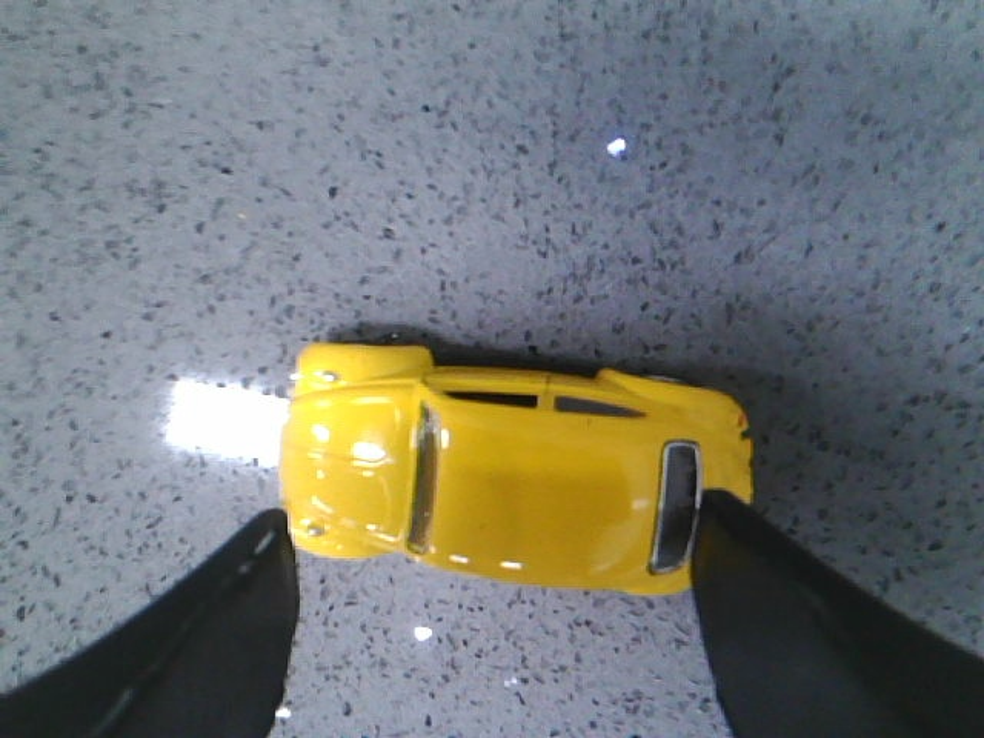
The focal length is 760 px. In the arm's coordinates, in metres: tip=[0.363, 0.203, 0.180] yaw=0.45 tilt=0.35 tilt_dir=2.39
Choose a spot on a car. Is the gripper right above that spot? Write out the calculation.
Car: pixel (514, 475)
Spot straight below the gripper: (525, 510)
Error right in the picture ~ -0.002 m
Error up in the picture ~ 0.007 m
Picture right, in the arm's axes = (cos(yaw), sin(yaw)) = (cos(0.45), sin(0.45)) = (0.900, 0.435)
Picture up, in the arm's axes = (-sin(yaw), cos(yaw)) = (-0.435, 0.900)
Move = error right * picture right + error up * picture up = -0.002 * (0.900, 0.435) + 0.007 * (-0.435, 0.900) = (-0.005, 0.005) m
Goal = tip + move = (0.363, 0.203) + (-0.005, 0.005) = (0.358, 0.208) m
Length of the move = sqrt((-0.005)**2 + 0.005**2) = 0.007 m
Lined up (within 0.02 m)? 0.007 < 0.02, so yes
